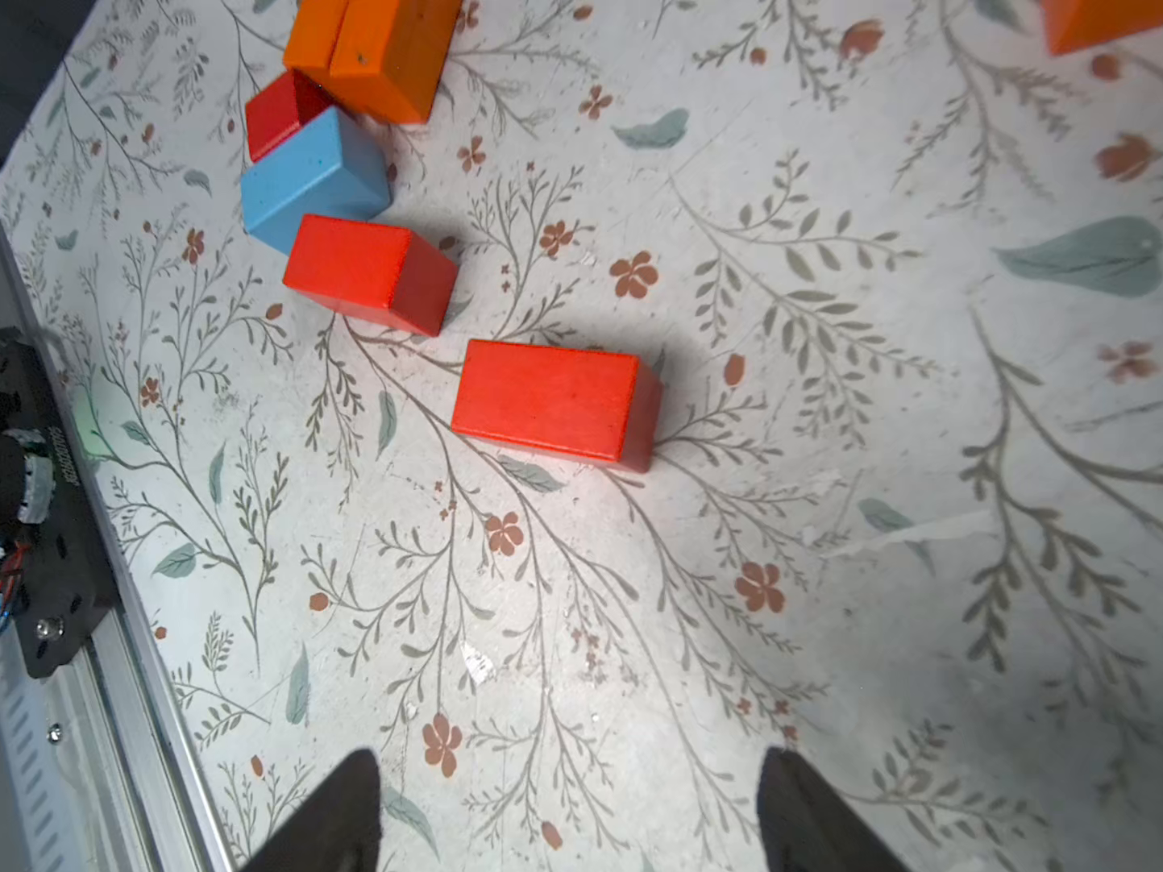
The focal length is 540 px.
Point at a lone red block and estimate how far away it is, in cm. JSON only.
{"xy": [552, 400], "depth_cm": 16.1}
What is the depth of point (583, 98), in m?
0.205
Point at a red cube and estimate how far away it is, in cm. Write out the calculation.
Position in the image: (279, 112)
Edge pixels: (246, 138), (314, 83)
Apparent span = sqrt((314 - 246)^2 + (138 - 83)^2) = 87 px
Real span ≈ 3.7 cm
Distance = focal length * real span / apparent span = 540 * 3.7 / 87 = 23.0 cm
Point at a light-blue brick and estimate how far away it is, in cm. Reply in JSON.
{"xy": [312, 179], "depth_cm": 21.7}
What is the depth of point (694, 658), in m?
0.163
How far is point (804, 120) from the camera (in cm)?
17.0
